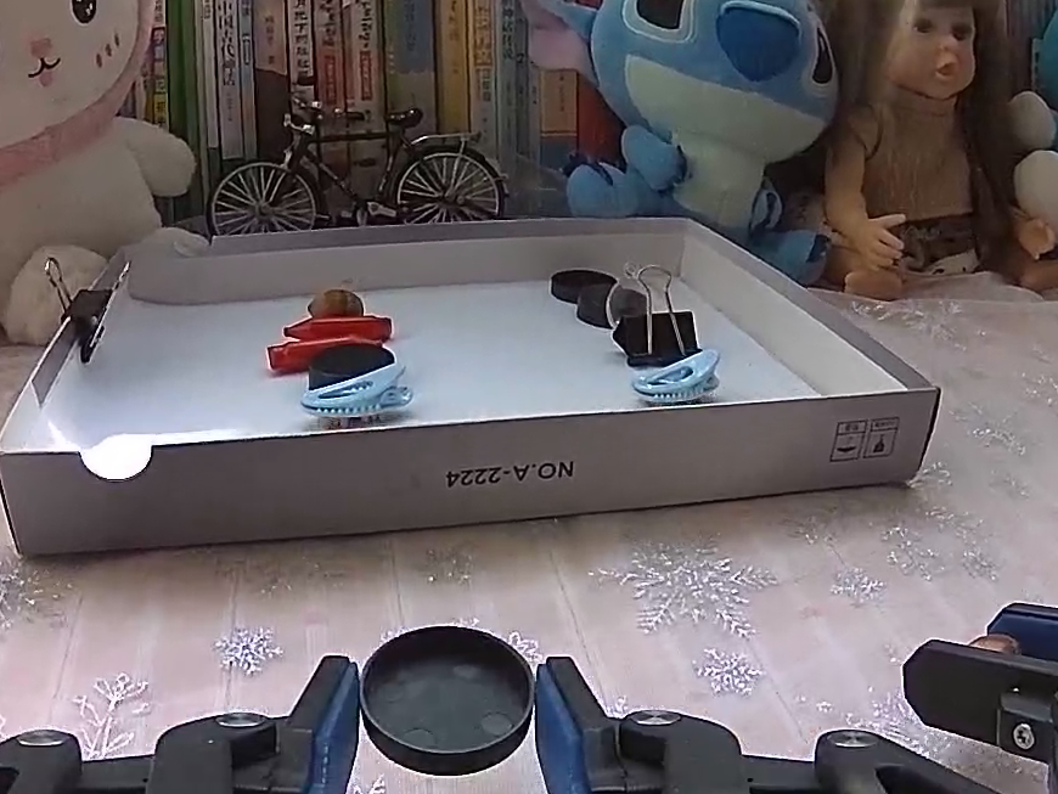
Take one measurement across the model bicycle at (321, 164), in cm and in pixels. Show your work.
Physical size: about 15.7 cm
Opposite edges: (228, 170), (486, 155)
Size in the image = sqrt((486 - 228)^2 + (170 - 155)^2) = 258 px
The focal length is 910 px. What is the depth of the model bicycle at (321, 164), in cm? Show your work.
Depth = focal length * physical size / size in the image = 910 * 15.7 / 258 = 55.4 cm
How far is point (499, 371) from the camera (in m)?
0.36
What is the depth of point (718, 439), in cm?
26.8
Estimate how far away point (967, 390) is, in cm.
36.0
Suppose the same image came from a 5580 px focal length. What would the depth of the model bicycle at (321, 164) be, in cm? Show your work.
Depth = focal length * physical size / size in the image = 5580 * 15.7 / 258 = 339.6 cm
